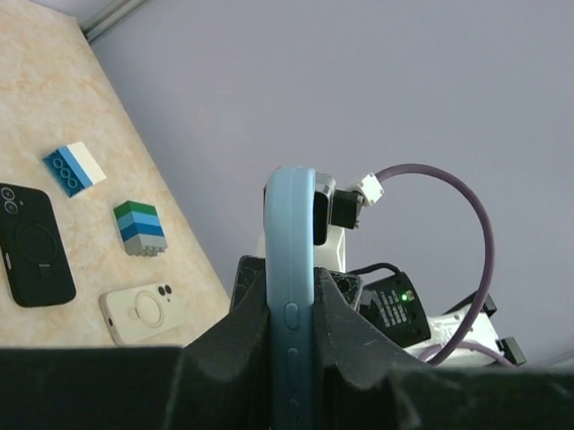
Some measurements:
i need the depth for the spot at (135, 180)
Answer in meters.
Roughly 0.782 meters.
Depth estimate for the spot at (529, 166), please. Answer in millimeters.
Roughly 774 millimeters.
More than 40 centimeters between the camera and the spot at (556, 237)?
Yes.
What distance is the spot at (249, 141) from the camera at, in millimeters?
Roughly 885 millimeters.
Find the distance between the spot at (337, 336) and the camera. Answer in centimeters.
Roughly 8.8 centimeters.
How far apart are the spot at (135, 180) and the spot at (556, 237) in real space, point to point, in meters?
Roughly 0.769 meters.
